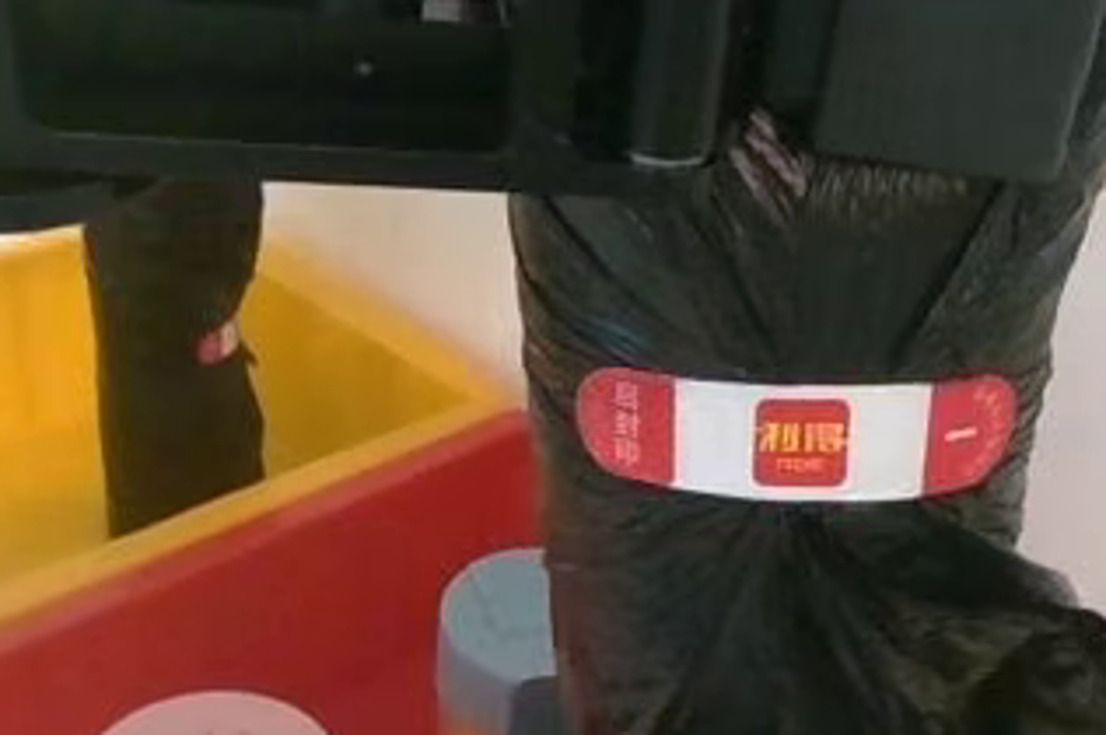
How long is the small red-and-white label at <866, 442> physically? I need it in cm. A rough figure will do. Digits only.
4
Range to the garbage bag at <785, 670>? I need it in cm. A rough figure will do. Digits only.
13
